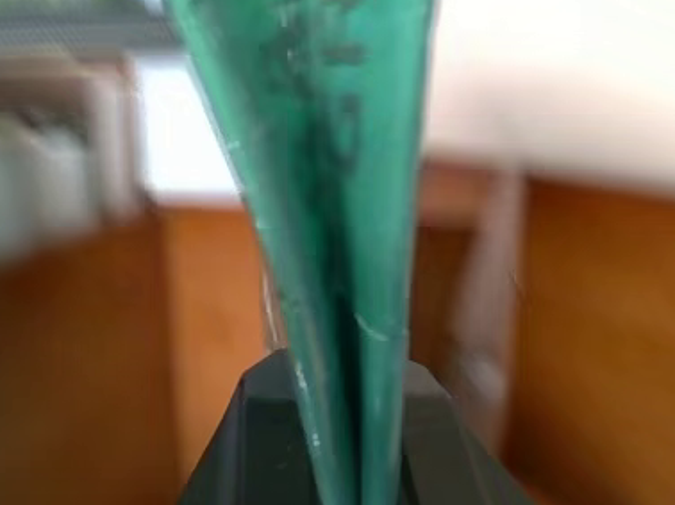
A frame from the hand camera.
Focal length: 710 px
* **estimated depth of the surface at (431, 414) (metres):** 0.07
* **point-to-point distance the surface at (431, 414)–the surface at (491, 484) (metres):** 0.01
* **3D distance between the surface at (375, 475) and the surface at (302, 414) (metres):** 0.01
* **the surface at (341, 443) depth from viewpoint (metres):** 0.07
